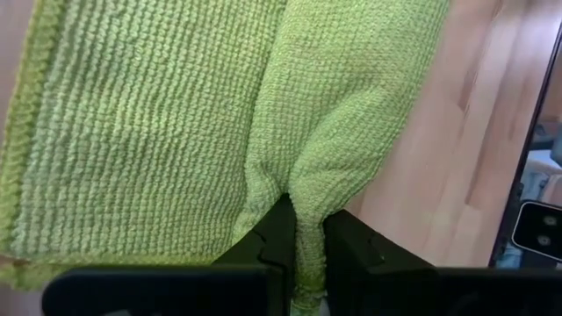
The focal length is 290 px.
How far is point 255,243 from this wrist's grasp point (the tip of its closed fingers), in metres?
0.04

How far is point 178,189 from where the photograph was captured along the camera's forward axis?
0.09m

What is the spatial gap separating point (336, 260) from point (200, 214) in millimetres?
45

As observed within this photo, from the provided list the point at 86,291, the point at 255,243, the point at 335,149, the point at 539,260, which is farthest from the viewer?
the point at 539,260

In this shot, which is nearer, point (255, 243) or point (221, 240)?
point (255, 243)

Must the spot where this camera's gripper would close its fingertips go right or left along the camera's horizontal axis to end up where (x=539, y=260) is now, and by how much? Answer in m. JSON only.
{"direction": "right", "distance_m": 0.244}

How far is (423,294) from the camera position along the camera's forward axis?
0.129ft

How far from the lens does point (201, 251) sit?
0.10 meters

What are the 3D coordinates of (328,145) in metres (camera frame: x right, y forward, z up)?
(0.014, 0.089, 0.005)

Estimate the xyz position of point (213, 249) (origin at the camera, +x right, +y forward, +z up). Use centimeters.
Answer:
(-2.4, 9.6, -3.0)

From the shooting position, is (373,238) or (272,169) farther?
(272,169)

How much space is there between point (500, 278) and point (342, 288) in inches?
1.66

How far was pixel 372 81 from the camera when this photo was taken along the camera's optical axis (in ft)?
0.31

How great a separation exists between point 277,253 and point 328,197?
1.14 inches

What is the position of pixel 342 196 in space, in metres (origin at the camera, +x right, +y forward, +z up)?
(0.018, 0.087, -0.011)

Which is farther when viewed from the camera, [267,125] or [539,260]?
[539,260]

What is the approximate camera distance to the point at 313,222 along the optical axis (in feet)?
0.28

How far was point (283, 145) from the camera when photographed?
0.300 ft

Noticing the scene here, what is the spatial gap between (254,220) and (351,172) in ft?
0.12

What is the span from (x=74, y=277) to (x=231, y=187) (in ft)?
0.20

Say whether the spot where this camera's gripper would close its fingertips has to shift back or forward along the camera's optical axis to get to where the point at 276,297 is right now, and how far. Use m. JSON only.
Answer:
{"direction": "back", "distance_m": 0.074}

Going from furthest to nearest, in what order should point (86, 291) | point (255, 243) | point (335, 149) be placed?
point (335, 149), point (255, 243), point (86, 291)

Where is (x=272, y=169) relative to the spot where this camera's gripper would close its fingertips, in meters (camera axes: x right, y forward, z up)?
(-0.014, -0.018, 0.016)

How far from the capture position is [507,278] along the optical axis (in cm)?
3.6

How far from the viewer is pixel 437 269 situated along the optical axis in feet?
0.12

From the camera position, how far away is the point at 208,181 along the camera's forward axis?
0.297ft
